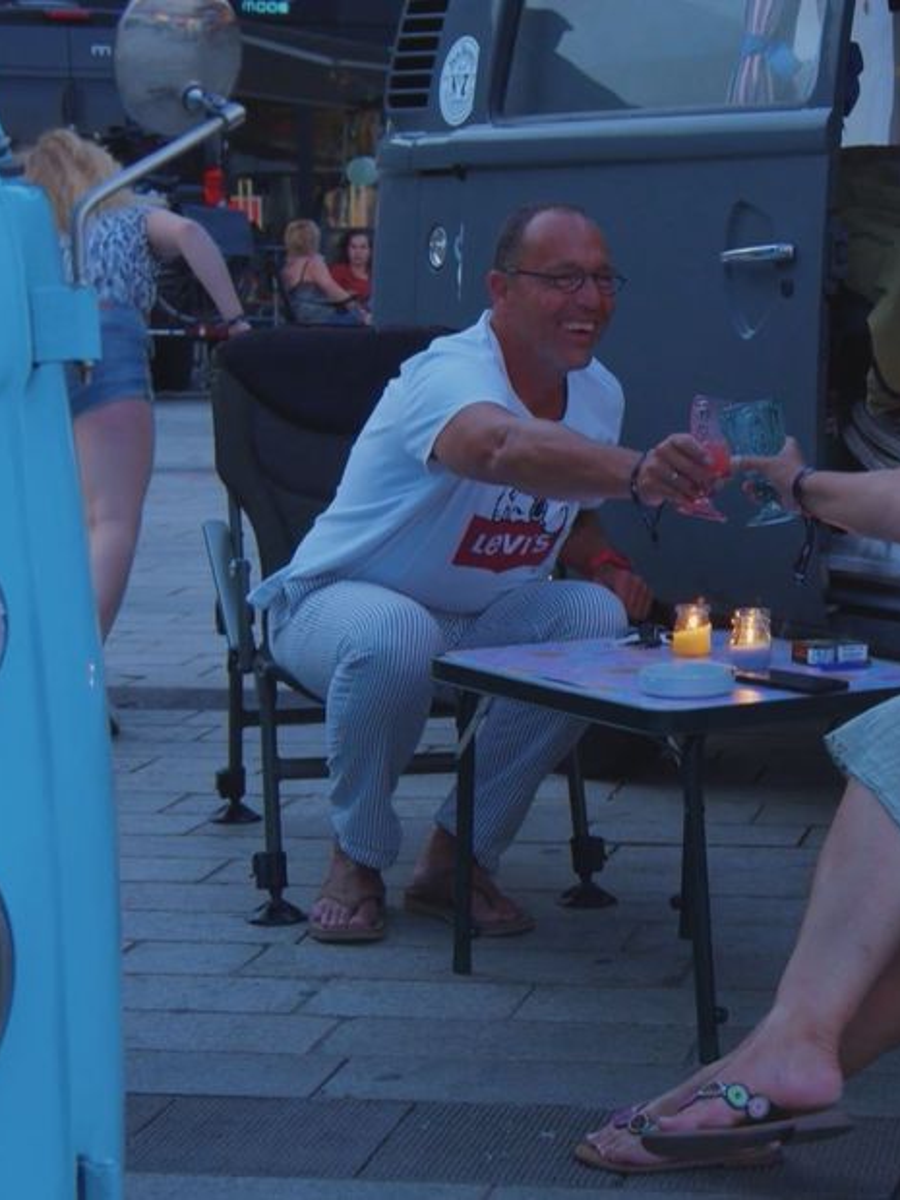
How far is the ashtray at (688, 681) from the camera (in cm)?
409.8
